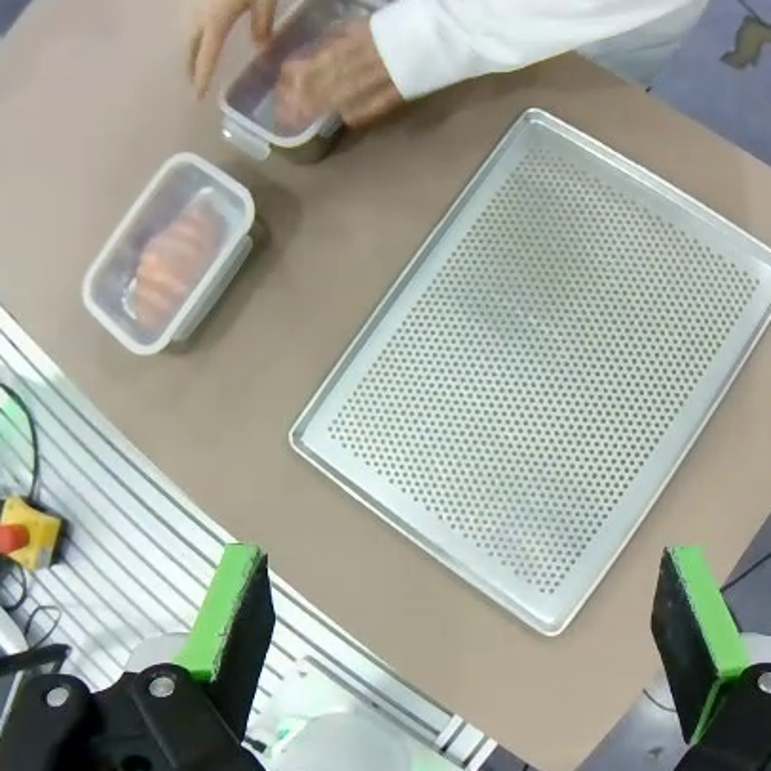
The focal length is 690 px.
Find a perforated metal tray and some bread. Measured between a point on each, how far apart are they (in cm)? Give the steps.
Perforated metal tray: at (515, 405), depth ≈ 61.7 cm
Bread: at (179, 255), depth ≈ 65.8 cm
Difference across the image ≈ 36.8 cm
Depth difference = 65.8 − 61.7 = 4.1 cm
Straight-line distance = √(difference across the image² + depth difference²) = √(36.8² + 4.1²) = 37.0 cm
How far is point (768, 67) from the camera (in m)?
1.566
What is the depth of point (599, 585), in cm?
58.1
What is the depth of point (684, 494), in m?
0.585
